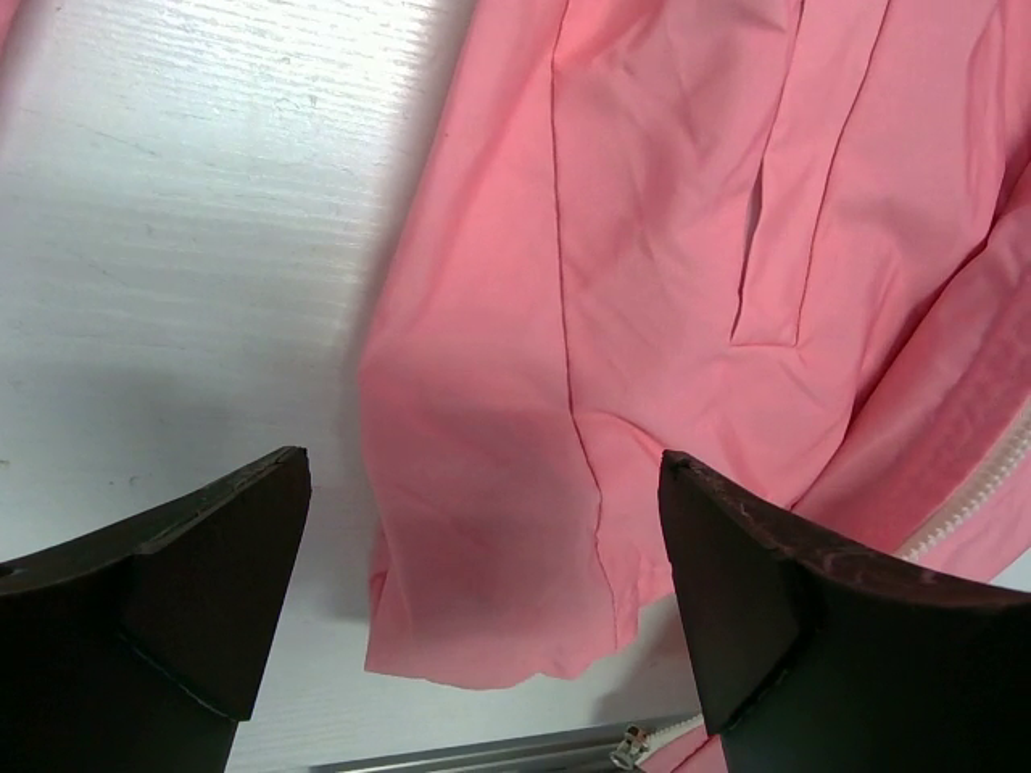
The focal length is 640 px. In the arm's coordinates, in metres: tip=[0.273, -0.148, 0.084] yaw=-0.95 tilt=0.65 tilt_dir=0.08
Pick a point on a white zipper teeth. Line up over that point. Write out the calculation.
White zipper teeth: pixel (1010, 450)
Going straight down, the gripper lands at: (431, 399)
Gap right in the picture ≈ 0.185 m
Gap up in the picture ≈ -0.024 m
Picture right, in the arm's axes = (cos(yaw), sin(yaw)) = (cos(-0.95), sin(-0.95)) = (0.582, -0.813)
Picture up, in the arm's axes = (-sin(yaw), cos(yaw)) = (0.813, 0.582)
Move = gap right × picture right + gap up × picture up = 0.185 × (0.582, -0.813) + (-0.024) × (0.813, 0.582) = (0.088, -0.164) m
Target = tip + move = (0.273, -0.148) + (0.088, -0.164) = (0.361, -0.312) m
Length of the move = √(0.088² + (-0.164)²) = 0.186 m
Lined up before moving (within 0.02 m)? 0.186 ≥ 0.02, so no
